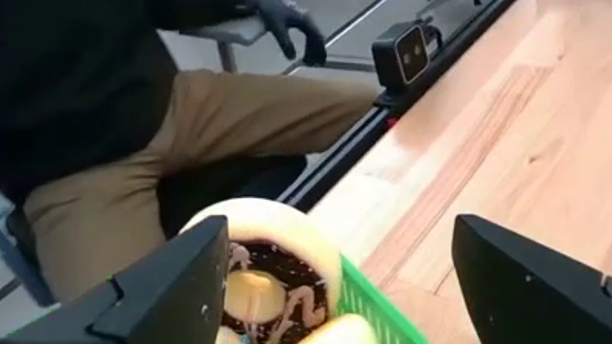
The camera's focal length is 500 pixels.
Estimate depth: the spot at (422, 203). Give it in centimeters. I'd say 33.8 centimeters.
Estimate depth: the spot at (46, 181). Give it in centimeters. I'd say 62.1 centimeters.
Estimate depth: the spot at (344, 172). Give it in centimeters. I'd say 40.1 centimeters.
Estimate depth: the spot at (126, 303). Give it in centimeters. I'd say 6.7 centimeters.
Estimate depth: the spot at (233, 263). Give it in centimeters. I'd say 21.1 centimeters.
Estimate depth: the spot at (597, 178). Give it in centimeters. I'd say 30.8 centimeters.
